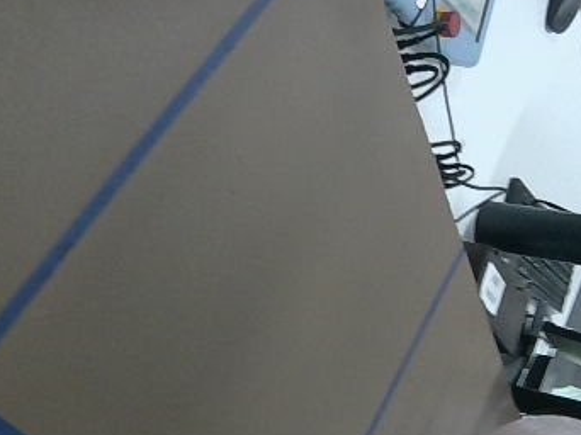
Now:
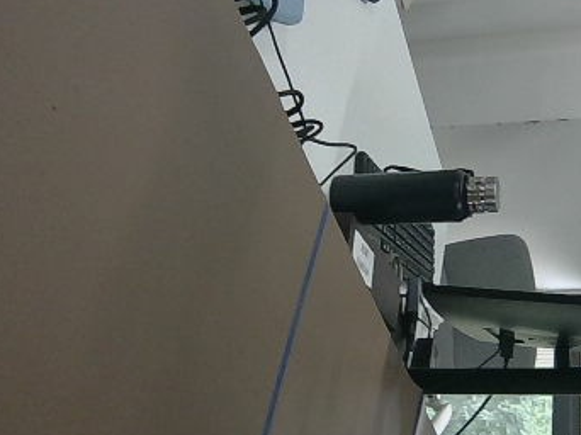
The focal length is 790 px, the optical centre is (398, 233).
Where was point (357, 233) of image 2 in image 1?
[490, 265]
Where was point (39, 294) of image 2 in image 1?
[194, 339]
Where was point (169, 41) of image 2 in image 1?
[338, 122]
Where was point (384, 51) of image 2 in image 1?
[560, 77]
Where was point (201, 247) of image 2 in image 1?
[334, 295]
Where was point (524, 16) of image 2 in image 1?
out of view
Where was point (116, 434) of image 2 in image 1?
out of view
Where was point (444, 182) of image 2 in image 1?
out of view
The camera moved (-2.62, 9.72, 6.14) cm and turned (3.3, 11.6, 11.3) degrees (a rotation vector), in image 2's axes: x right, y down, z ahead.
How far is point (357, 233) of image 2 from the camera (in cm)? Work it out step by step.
In image 1: (490, 265)
Lens distortion: small
Without the rotation = (490, 265) rotated by (-3.3, -11.6, -11.3) degrees = (340, 307)
Shift in y = 307 - 233 = 74 px
Pixels from centre = 307 - 233 = 74 px
Depth = (focal length × move down - pixels from centre × move ahead) / shift = (790 × 9.72 - 74 × 6.14) / 74 = (7678.8 - 454.36) / 74 = 7224.44 / 74 = 97.6 cm
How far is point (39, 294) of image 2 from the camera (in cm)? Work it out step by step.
In image 1: (194, 339)
Lens distortion: small
Without the rotation = (194, 339) rotated by (-3.3, -11.6, -11.3) degrees = (42, 453)
Shift in y = 453 - 294 = 159 px
Pixels from centre = 453 - 233 = 220 px
Depth = (focal length × move down - pixels from centre × move ahead) / shift = (790 × 9.72 - 220 × 6.14) / 159 = (7678.8 - 1350.8) / 159 = 6328 / 159 = 39.8 cm
